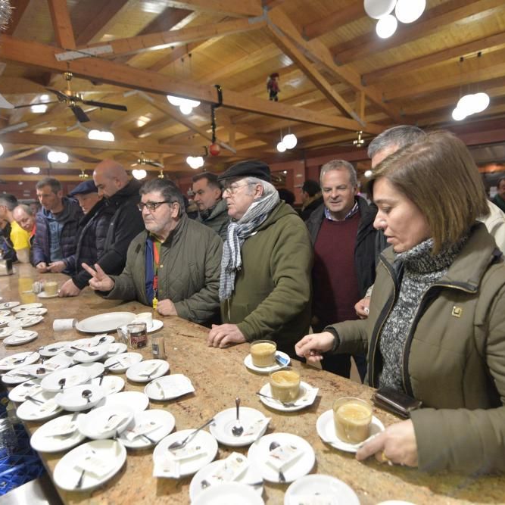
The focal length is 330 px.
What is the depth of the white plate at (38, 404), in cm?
118.7
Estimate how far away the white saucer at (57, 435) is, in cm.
104.0
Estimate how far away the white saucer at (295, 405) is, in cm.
118.2
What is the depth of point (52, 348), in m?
1.658
